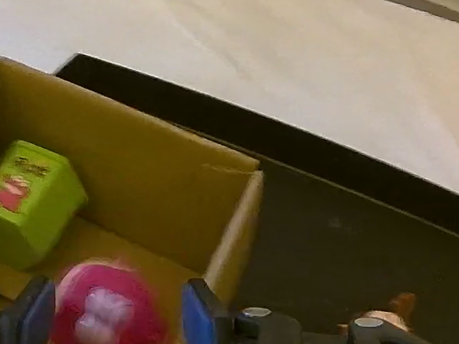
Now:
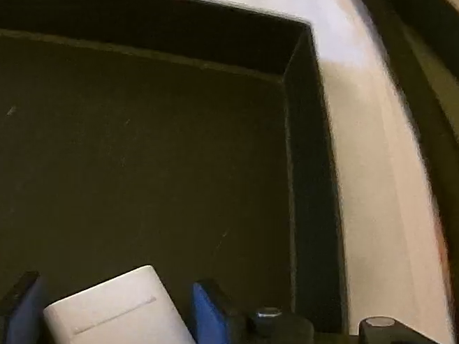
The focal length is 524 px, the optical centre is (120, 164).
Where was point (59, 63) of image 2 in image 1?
[445, 249]
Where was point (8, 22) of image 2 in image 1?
[417, 213]
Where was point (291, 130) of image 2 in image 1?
out of view
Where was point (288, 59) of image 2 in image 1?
out of view
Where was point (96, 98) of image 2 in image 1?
out of view
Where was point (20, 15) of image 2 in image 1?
[427, 211]
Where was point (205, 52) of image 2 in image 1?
out of view
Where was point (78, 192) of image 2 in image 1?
out of view
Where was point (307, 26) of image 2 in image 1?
out of view
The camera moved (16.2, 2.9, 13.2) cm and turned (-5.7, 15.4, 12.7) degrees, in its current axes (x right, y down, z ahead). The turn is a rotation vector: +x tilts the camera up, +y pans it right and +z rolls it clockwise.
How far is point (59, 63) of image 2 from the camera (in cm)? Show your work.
In image 1: (445, 249)
Lens distortion: too large to triangulate
Estimated depth ~ 22.2 cm
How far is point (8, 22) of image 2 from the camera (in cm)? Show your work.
In image 1: (417, 213)
Lens distortion: too large to triangulate
Estimated depth ~ 22.8 cm
